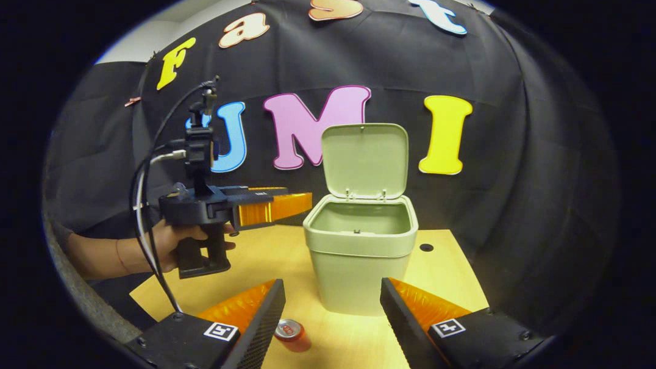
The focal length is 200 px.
[request] Compare the depth of the point at column 407, row 83 and the point at column 274, row 85; which is closer to the camera?
[reply] point at column 407, row 83
[request] What's the camera's distance to the point at column 241, row 99, in mm?
[reply] 598
[request] From the camera's point of view, is the point at column 199, row 215 or the point at column 425, row 286 farther away?
[reply] point at column 425, row 286
[request] What's the depth to the point at column 332, row 271, in mm?
[reply] 330
[request] Can you tell if the point at column 368, row 330 is more than 240 millimeters away from the camera?
[reply] Yes.
